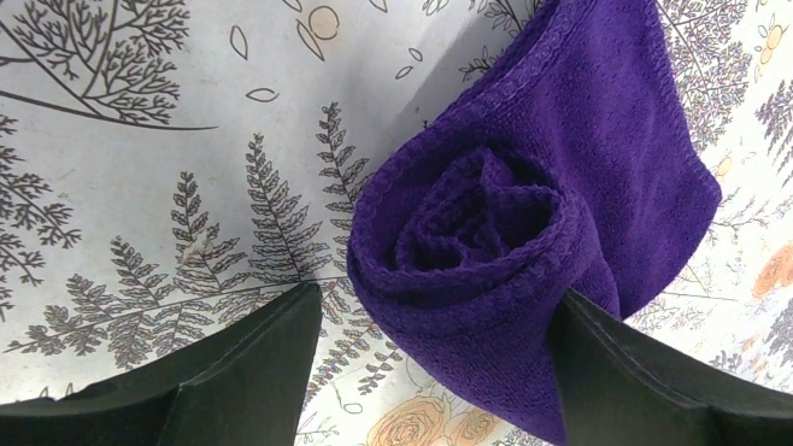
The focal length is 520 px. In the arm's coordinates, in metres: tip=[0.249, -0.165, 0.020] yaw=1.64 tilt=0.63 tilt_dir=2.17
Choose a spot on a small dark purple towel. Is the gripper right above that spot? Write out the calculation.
Small dark purple towel: at (548, 194)
Where the gripper would land: (430, 294)
Error right in the picture ≈ 0.027 m
Error up in the picture ≈ 0.031 m
Picture right, in the arm's axes = (cos(yaw), sin(yaw)) = (cos(1.64), sin(1.64)) = (-0.069, 0.998)
Picture up, in the arm's axes = (-sin(yaw), cos(yaw)) = (-0.998, -0.069)
Move = error right * picture right + error up * picture up = 0.027 * (-0.069, 0.998) + 0.031 * (-0.998, -0.069) = (-0.033, 0.025) m
New position = tip + move = (0.249, -0.165) + (-0.033, 0.025) = (0.216, -0.140) m
Length of the move = sqrt((-0.033)^2 + 0.025^2) = 0.041 m
Lined up (within 0.02 m)? 0.041 >= 0.02, so no
